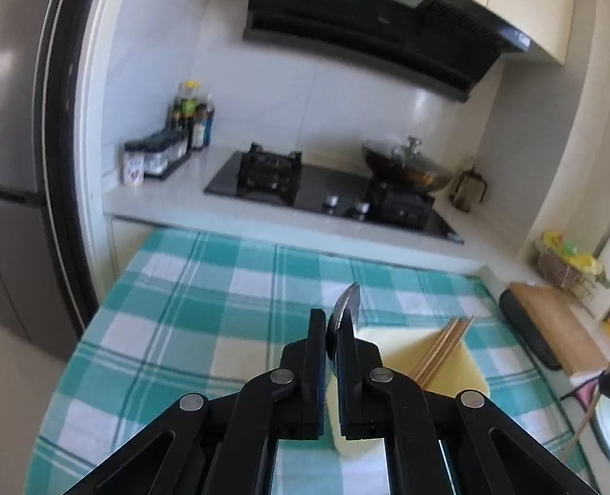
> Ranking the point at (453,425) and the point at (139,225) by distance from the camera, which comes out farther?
the point at (139,225)
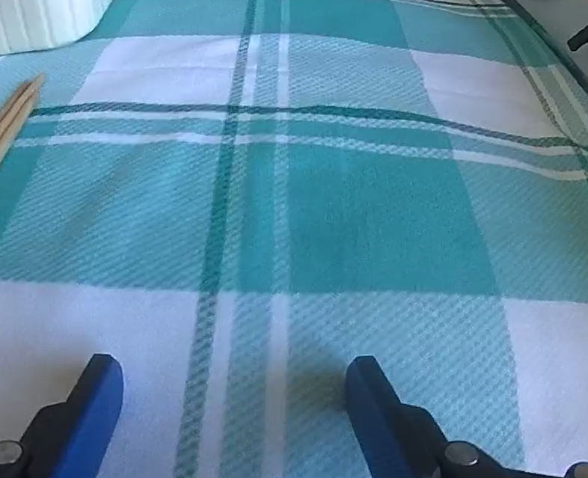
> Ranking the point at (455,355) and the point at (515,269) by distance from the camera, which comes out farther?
the point at (515,269)
